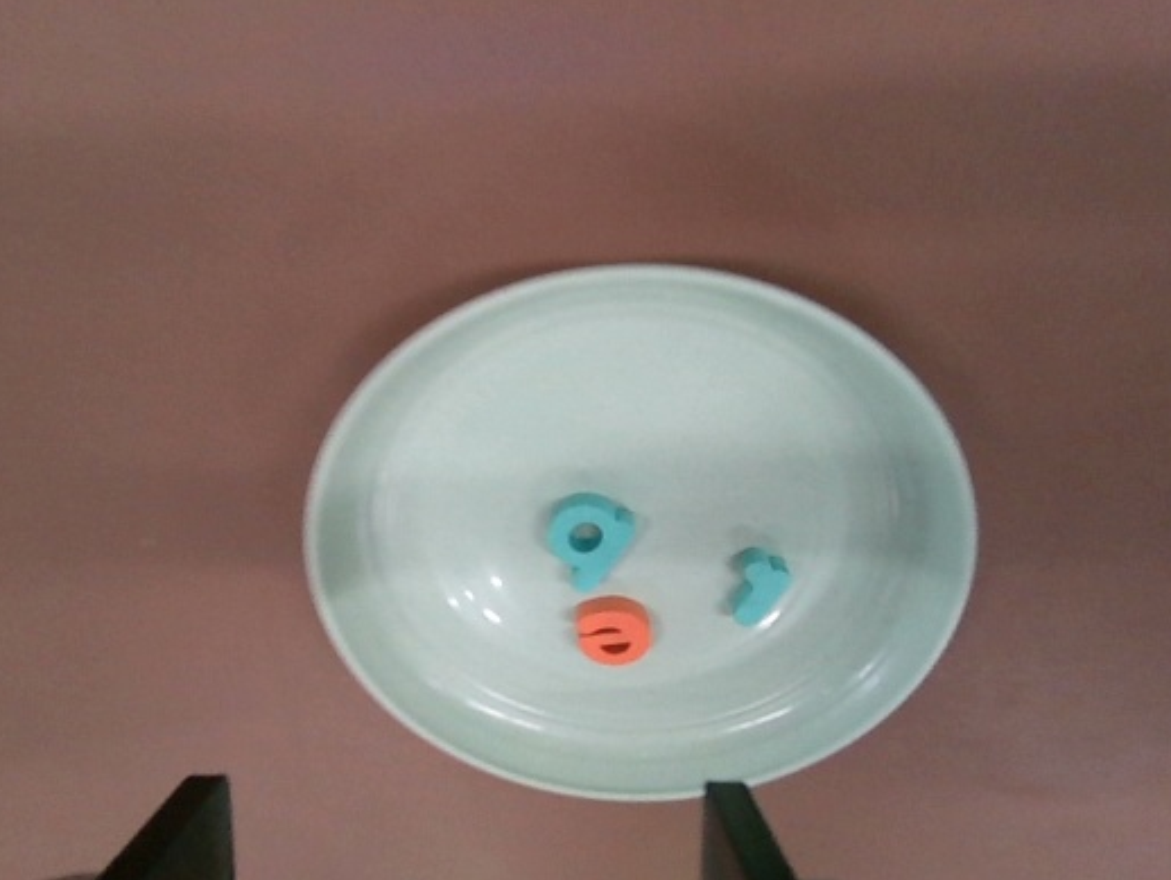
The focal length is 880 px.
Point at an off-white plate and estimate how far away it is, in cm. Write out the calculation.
Pixel: (704, 399)
Edges: (306, 531), (975, 531)
Apparent size = 975 - 306 = 669 px
Physical size: about 19.4 cm
Depth = focal length * physical size / apparent size = 880 * 19.4 / 669 = 25.5 cm
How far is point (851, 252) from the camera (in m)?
0.231
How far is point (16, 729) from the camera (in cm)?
36.8
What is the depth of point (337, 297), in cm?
25.1
